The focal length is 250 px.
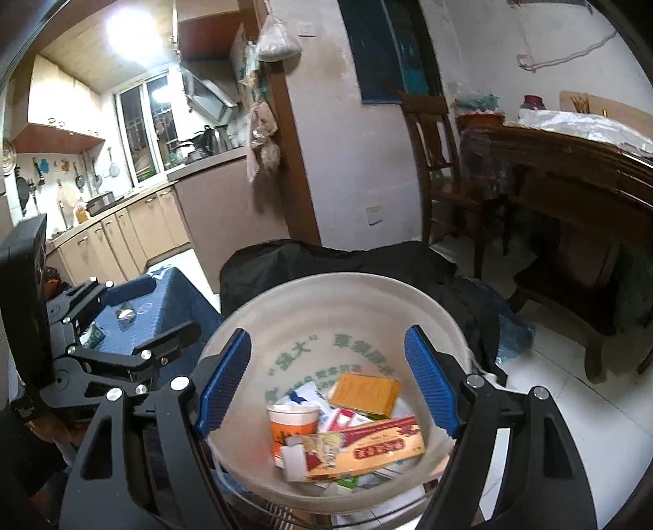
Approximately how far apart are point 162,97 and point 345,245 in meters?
3.060

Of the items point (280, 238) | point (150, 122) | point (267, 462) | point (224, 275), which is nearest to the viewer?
point (267, 462)

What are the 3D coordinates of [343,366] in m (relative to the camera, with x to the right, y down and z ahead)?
(0.021, 0.154, 0.376)

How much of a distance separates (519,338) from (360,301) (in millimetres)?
800

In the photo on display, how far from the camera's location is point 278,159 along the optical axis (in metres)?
0.966

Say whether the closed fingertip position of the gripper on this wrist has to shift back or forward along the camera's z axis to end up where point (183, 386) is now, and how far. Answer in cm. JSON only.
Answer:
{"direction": "back", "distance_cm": 6.1}

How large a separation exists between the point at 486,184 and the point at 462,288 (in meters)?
0.827

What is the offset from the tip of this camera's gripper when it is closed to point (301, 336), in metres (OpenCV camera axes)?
(-0.040, 0.057, 0.206)

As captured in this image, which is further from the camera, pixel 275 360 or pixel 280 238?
pixel 280 238

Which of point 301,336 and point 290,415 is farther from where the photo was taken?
point 301,336

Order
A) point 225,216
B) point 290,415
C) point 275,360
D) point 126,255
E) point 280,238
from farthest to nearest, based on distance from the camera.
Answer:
point 126,255 > point 280,238 > point 225,216 > point 275,360 > point 290,415

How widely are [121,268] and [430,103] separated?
254.7 cm

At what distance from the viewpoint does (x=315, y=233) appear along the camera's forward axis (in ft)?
3.725

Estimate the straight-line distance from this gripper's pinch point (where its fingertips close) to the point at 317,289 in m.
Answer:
0.181

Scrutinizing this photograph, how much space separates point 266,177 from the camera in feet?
3.472

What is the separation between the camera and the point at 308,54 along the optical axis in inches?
30.51

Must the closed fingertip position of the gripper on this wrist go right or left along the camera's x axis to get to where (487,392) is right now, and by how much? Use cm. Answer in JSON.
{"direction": "right", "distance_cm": 5.3}

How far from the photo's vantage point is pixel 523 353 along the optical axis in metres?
0.684

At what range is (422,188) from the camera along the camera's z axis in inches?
51.12

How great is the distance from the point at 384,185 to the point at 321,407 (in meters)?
1.127

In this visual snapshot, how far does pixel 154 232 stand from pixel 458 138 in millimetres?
2939

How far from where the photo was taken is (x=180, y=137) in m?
2.354

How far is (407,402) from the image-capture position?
285 millimetres

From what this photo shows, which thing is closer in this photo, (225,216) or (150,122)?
(225,216)

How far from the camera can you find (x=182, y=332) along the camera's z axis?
0.145m

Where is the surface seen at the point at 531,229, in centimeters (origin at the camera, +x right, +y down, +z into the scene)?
(115.4, -22.6, 106.9)

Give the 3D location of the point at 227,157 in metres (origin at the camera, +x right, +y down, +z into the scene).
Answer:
(-0.491, -0.537, 1.050)
